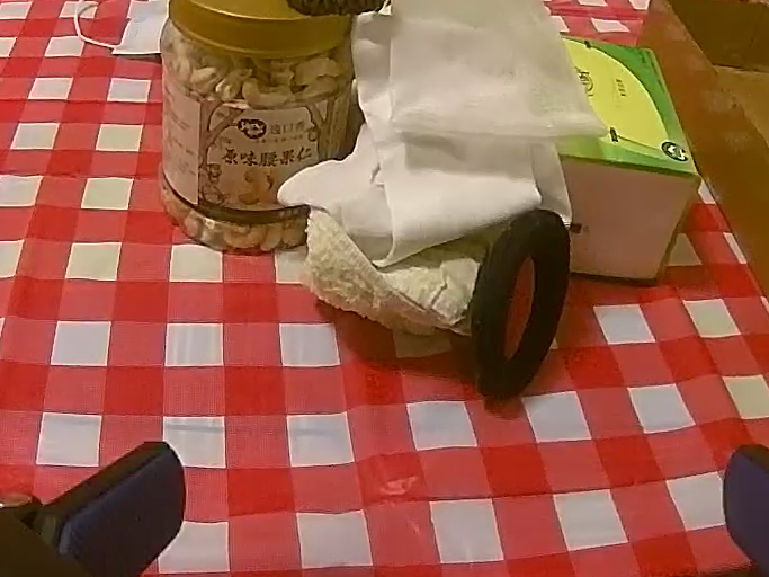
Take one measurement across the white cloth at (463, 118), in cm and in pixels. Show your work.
Real size ≈ 10.3 cm
Opposite edges: (355, 69), (560, 162)
Size in the image = sqrt((560 - 355)^2 + (162 - 69)^2) = 225 px
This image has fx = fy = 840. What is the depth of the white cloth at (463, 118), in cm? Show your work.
Distance = focal length * real size / size in the image = 840 * 10.3 / 225 = 38.5 cm
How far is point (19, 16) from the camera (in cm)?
55.8
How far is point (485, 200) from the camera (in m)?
0.368
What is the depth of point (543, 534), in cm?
33.1
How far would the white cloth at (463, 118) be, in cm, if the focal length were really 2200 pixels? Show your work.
Distance = focal length * real size / size in the image = 2200 * 10.3 / 225 = 100.7 cm
